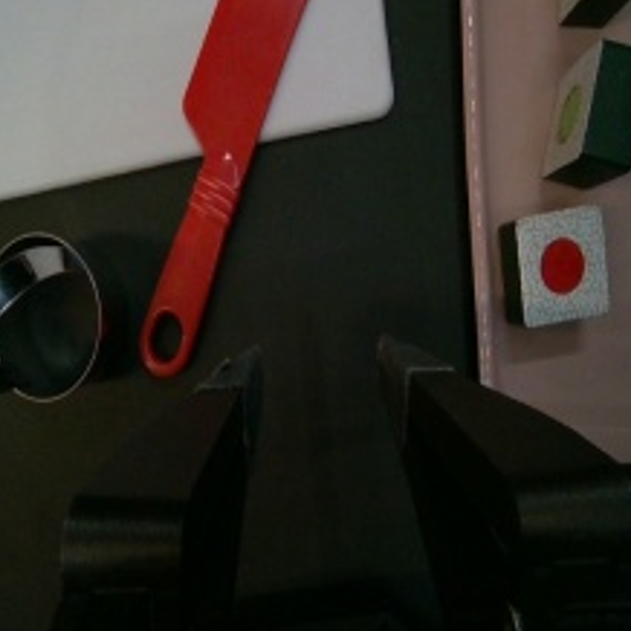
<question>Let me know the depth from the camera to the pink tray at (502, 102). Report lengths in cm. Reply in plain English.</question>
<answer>The pink tray at (502, 102) sits about 21.8 centimeters away.</answer>
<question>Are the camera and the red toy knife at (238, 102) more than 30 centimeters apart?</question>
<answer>no</answer>
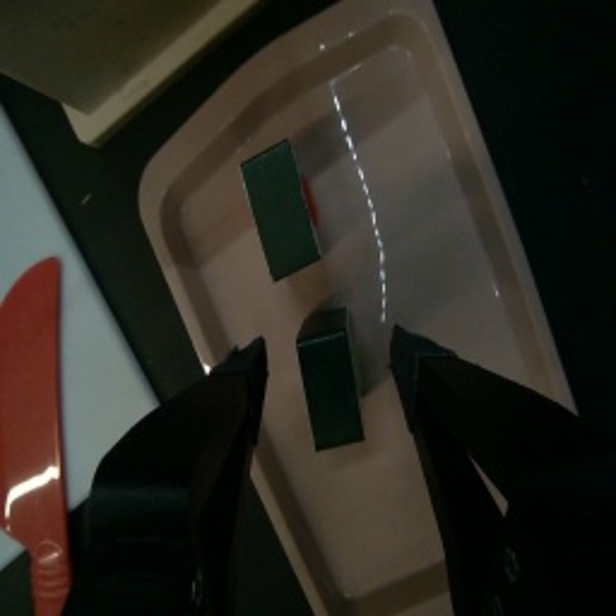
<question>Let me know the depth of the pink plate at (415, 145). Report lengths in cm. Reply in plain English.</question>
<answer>The pink plate at (415, 145) sits about 17.1 centimeters away.</answer>
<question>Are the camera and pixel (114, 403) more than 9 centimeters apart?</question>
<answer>yes</answer>
